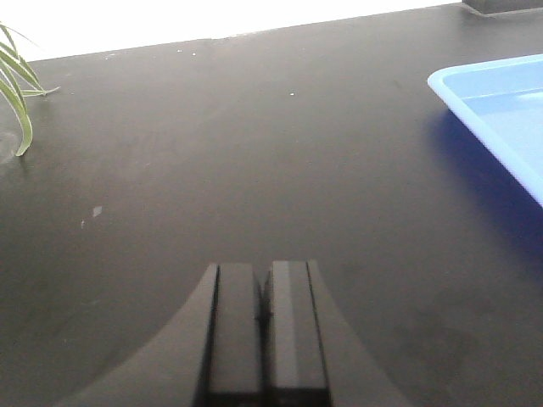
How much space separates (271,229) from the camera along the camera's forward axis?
0.324m

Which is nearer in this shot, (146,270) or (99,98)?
(146,270)

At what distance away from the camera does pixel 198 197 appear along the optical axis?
0.371m

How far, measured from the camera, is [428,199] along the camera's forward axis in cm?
32.7

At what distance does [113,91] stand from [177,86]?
3.80 inches

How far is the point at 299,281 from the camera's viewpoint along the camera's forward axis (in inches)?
3.91

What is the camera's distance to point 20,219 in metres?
0.379

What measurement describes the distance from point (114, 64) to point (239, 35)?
0.715ft

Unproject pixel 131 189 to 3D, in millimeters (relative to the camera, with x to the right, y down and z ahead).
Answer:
(-122, 4, 395)

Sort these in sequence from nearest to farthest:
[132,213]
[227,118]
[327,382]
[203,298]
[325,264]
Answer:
[327,382], [203,298], [325,264], [132,213], [227,118]

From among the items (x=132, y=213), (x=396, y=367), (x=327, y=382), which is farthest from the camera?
(x=132, y=213)

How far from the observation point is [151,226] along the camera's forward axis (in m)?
0.346

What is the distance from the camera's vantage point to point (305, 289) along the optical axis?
0.316 feet

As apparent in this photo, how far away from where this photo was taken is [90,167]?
43.9cm

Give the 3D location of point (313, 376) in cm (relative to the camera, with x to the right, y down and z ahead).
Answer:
(0.9, 3.3, 7.2)

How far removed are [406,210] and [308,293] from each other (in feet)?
0.809

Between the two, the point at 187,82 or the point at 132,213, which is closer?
the point at 132,213

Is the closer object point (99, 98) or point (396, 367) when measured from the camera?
point (396, 367)

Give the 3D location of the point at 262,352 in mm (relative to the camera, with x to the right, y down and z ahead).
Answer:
(0, 33, 82)

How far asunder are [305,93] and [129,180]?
237 mm

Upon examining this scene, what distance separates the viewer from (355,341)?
0.266ft

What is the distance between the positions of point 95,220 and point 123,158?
100 mm

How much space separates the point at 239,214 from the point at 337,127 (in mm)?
158
